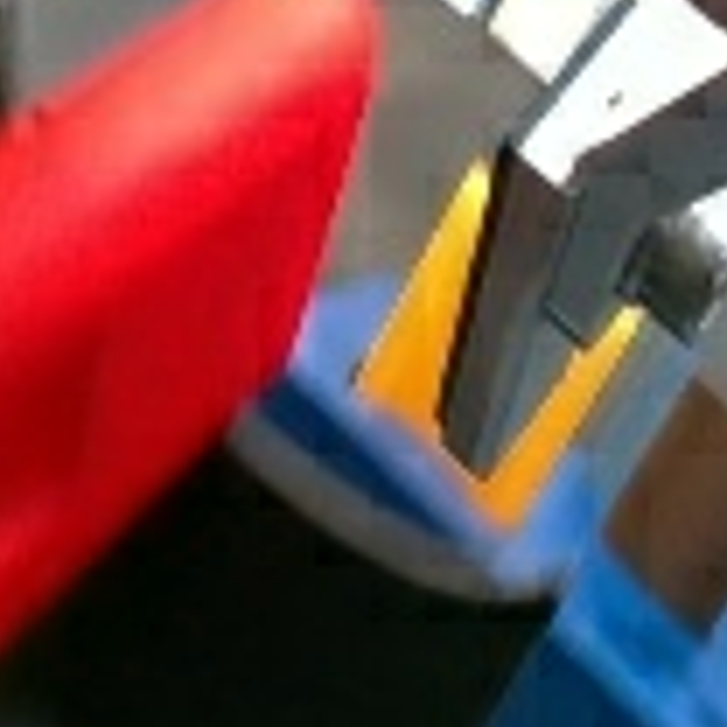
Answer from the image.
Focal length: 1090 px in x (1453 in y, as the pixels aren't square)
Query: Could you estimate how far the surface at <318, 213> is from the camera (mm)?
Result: It's 152 mm away.
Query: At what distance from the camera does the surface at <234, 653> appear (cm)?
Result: About 16.6 cm from the camera.
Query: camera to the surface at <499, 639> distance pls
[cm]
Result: Close to 15.5 cm.
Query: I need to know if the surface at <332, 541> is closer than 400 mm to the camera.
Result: Yes
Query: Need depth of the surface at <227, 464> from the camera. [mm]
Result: I'd say 166 mm.
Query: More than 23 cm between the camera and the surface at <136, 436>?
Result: No
